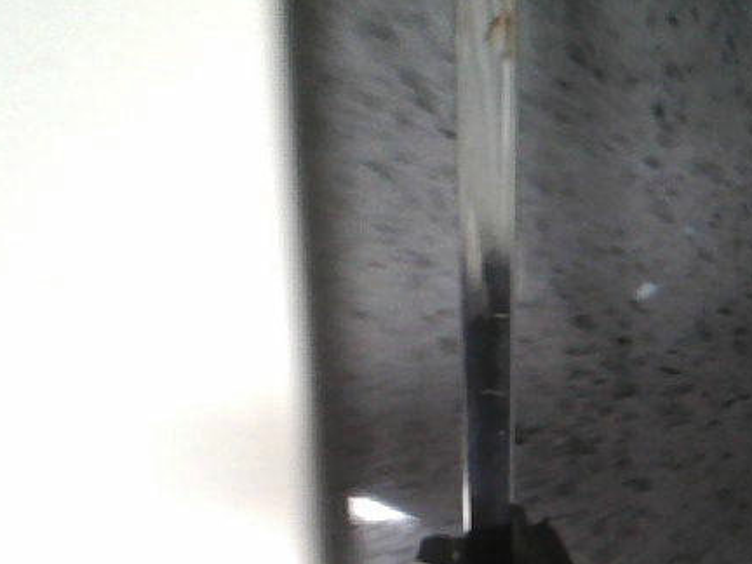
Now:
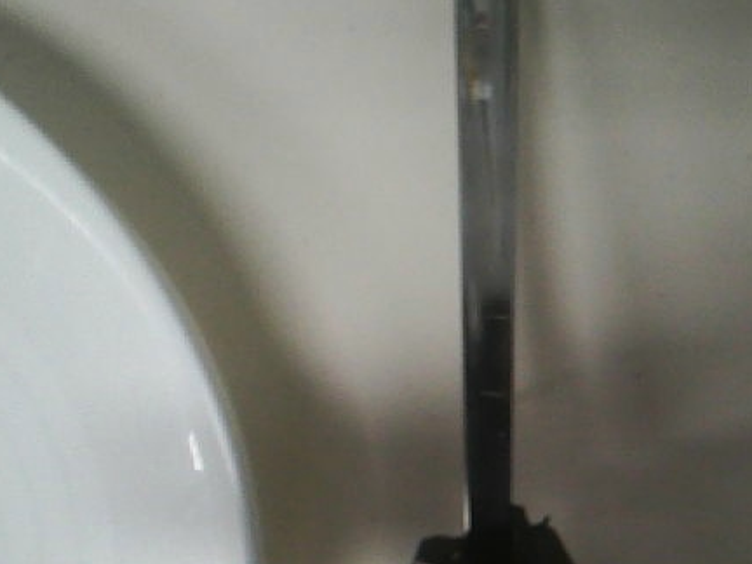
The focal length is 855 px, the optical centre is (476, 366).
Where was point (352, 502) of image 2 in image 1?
out of view
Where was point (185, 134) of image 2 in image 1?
out of view
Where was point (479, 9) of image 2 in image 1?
out of view
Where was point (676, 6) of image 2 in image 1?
out of view
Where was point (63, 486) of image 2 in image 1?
out of view
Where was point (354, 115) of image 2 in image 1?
out of view
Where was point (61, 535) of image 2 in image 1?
out of view
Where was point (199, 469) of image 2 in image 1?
out of view
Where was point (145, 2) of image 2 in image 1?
out of view
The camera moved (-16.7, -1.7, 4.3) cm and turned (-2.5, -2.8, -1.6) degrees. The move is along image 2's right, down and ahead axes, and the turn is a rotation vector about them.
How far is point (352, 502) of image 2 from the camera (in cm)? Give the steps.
Match in image 1: out of view, so can't triangulate
Depth ≈ 14.1 cm
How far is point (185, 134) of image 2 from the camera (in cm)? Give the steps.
Match in image 1: out of view, so can't triangulate
Depth ≈ 13.4 cm
